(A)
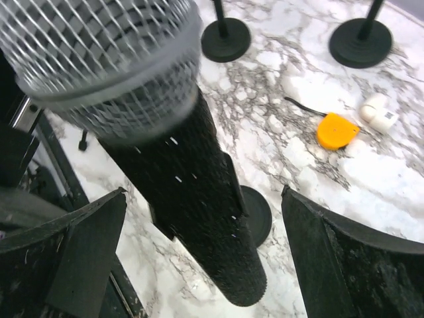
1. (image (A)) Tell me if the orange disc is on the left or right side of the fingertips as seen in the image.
Right
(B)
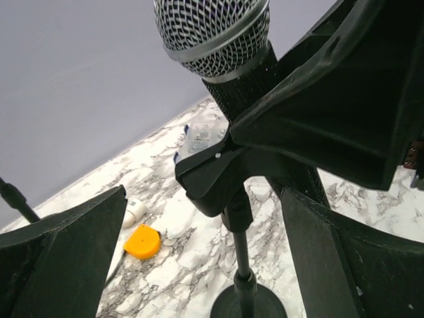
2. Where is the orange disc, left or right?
Left
